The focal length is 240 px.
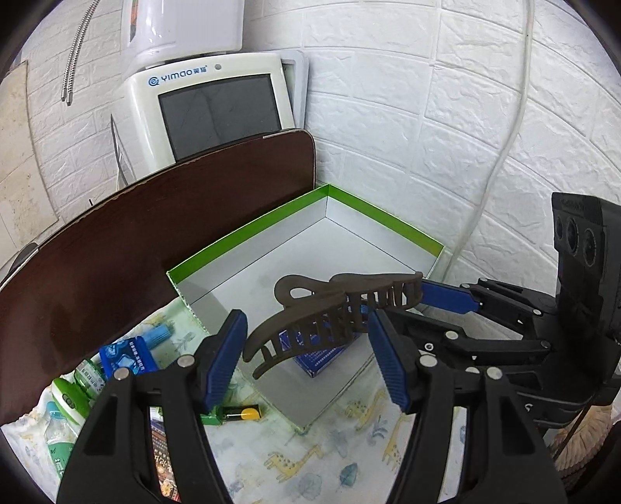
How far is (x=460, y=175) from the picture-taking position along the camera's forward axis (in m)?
0.23

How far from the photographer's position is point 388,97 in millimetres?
230

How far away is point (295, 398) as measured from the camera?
8.12 inches

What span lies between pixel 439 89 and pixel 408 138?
0.250 feet

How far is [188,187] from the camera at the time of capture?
206 millimetres

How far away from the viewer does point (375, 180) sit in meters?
0.31

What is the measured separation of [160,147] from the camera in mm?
194

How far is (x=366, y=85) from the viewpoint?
23.8 cm

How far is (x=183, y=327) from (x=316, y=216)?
262 mm

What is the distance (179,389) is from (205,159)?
0.694 ft

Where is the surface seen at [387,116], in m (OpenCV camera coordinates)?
(0.092, -0.171, 0.246)

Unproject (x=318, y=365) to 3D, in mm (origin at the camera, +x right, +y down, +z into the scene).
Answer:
(6, 107, 215)

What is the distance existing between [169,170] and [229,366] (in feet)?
0.61

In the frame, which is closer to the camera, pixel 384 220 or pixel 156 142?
pixel 156 142

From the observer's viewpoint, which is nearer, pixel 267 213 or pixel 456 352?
pixel 456 352

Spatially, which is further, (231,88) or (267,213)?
(267,213)

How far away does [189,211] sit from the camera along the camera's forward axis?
22.0 centimetres

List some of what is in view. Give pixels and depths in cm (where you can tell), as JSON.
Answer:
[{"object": "green box", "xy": [373, 225], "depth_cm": 35.0}, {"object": "white monitor", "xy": [217, 113], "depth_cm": 22.9}, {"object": "giraffe-print cloth", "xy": [311, 465]}, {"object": "dark wooden board", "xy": [155, 240], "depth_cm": 20.3}, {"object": "blue carton", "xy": [128, 355], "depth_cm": 16.1}, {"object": "card pack", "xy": [161, 450]}]
